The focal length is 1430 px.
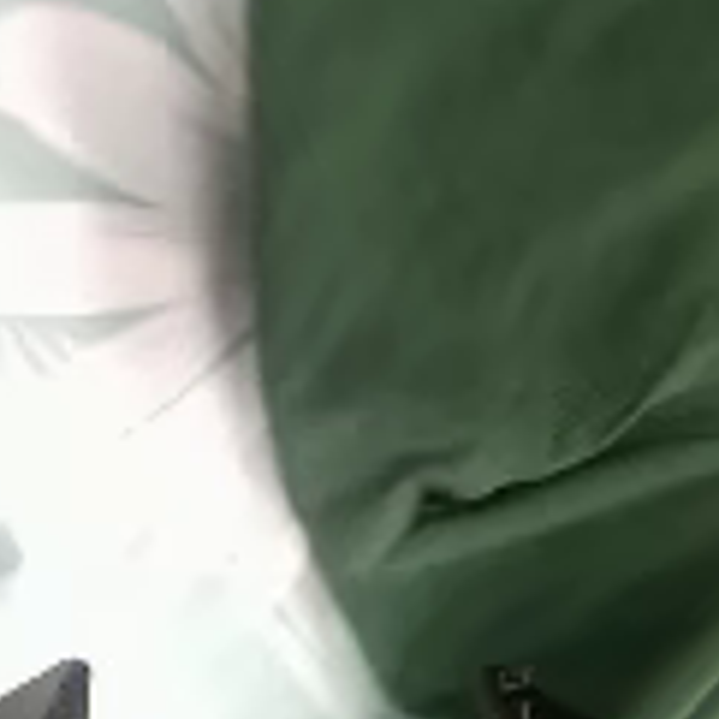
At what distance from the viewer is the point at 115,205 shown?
0.151m

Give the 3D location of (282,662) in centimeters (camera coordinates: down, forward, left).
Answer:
(4.7, 22.0, 1.2)

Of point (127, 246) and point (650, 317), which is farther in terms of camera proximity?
point (650, 317)

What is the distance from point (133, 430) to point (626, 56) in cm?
7.8

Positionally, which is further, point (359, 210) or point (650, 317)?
point (650, 317)

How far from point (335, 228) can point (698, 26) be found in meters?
0.057

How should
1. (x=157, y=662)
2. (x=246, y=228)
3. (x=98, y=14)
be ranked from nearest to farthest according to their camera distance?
(x=98, y=14)
(x=246, y=228)
(x=157, y=662)

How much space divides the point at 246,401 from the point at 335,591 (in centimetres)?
4.8

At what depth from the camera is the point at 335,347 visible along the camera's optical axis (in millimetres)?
186

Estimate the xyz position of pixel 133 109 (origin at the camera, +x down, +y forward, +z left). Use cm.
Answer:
(-2.5, 14.6, 2.3)

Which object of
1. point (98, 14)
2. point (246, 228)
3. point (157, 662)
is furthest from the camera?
point (157, 662)

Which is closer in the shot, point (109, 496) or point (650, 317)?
point (109, 496)

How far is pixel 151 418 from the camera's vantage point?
0.564ft

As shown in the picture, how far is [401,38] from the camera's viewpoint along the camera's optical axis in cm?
16.2

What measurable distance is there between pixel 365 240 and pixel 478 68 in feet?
0.079

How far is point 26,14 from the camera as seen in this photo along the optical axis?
13.3 centimetres

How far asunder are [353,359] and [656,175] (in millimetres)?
51

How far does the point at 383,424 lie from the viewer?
0.646 feet

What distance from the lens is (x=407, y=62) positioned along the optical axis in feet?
0.540

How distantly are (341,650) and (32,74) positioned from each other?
0.404ft

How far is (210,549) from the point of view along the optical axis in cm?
19.3

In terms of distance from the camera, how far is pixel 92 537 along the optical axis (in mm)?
177

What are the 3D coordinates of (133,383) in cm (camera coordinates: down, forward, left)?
(0.3, 16.7, 2.6)
